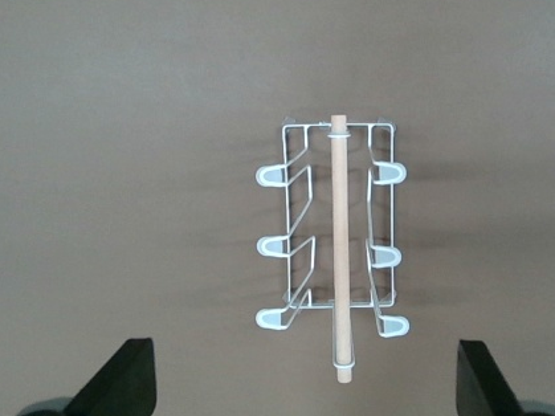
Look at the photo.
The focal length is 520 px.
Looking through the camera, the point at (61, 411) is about 4.9in away.
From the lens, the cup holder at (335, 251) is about 18.2in away.
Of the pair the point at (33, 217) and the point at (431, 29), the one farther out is the point at (33, 217).
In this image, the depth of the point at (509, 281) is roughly 24.6in.
